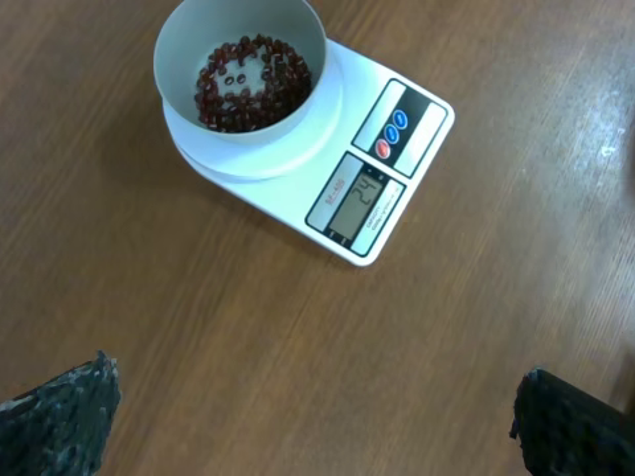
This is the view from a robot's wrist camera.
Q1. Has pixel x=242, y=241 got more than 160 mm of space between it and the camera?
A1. Yes.

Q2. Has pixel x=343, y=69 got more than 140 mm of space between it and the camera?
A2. Yes.

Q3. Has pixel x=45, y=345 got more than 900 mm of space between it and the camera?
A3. No.

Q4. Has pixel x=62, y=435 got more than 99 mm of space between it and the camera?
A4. No.

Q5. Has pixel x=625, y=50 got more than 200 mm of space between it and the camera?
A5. Yes.

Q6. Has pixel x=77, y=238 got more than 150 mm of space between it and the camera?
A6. Yes.

